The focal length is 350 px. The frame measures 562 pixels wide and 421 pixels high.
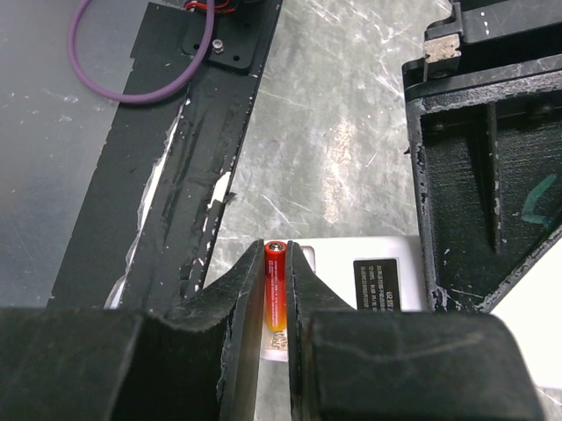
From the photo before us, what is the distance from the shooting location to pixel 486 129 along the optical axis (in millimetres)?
107

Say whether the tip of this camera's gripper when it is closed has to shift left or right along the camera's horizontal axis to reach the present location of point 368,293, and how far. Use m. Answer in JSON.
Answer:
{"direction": "right", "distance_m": 0.037}

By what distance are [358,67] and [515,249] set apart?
0.304 meters

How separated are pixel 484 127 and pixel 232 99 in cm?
27.3

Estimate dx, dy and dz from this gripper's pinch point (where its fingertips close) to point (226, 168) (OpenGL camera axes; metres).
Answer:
(-0.052, 0.056, -0.179)

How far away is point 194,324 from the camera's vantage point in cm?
6.5

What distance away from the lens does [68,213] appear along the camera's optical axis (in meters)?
0.298

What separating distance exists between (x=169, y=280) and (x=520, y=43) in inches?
11.29

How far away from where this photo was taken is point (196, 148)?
327 millimetres

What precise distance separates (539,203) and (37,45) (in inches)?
16.27

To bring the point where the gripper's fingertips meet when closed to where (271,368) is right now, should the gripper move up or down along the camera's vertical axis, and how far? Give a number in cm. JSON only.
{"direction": "down", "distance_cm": 12.1}

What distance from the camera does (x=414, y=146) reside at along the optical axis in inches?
4.42

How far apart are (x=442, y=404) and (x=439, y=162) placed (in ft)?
0.341

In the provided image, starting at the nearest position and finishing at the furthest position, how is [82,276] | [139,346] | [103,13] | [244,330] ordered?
[139,346] < [244,330] < [82,276] < [103,13]

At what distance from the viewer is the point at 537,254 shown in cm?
10.9

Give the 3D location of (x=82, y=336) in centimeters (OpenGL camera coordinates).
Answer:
(-1.9, -1.2, -3.2)

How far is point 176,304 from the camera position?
29.9 centimetres

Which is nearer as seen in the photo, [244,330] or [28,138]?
[244,330]

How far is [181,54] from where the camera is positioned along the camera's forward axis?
34.0 cm

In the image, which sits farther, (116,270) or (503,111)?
(116,270)

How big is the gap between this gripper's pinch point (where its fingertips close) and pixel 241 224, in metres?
0.175

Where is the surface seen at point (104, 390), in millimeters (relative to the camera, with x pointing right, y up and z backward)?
(-16, -16, -30)

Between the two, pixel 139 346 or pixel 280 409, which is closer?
pixel 139 346

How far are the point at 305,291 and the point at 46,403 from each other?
6.7 cm

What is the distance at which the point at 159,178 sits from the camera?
12.38 inches

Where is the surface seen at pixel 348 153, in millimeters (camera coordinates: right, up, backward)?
(61, 56, -348)

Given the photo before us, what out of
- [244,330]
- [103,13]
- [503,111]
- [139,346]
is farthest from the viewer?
[103,13]
